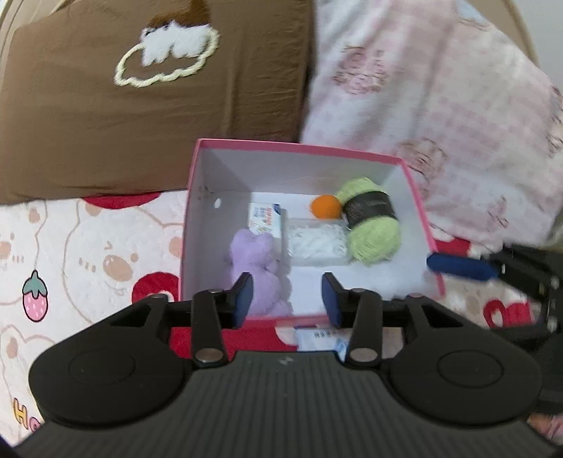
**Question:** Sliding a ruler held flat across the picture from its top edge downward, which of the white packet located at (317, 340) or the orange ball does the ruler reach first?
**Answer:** The orange ball.

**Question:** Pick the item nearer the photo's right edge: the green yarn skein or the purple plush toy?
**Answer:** The green yarn skein.

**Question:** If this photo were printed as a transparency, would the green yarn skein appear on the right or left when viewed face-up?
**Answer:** Right.

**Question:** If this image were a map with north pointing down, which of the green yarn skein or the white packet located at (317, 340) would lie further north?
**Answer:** The white packet.

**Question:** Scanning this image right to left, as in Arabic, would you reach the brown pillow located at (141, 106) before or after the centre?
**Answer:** After.

